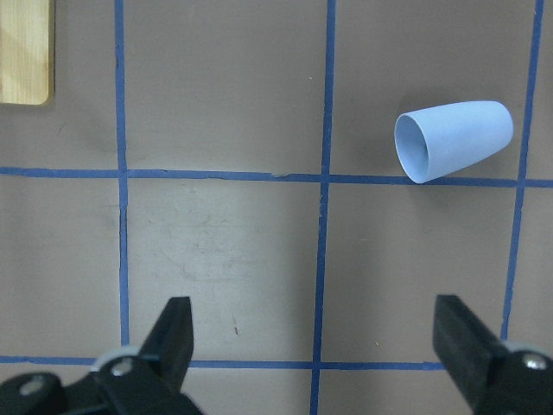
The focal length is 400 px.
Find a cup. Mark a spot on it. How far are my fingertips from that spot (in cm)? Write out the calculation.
Where the fingertips would meet: at (312, 304), depth ~ 15.9 cm
Cup: at (444, 138), depth ~ 40.7 cm
Ahead = object depth - fingertip depth = 40.7 - 15.9 = 24.8 cm
Right of the fingertips ~ 15.1 cm
Down from the fingertips ~ -10.6 cm
Total distance = sqrt(ahead**2 + right**2 + down**2) = sqrt(24.8**2 + 15.1**2 + (-10.6)**2) = 30.9 cm
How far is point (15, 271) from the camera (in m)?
0.49
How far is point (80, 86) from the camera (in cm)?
46.1
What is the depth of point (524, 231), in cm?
50.0
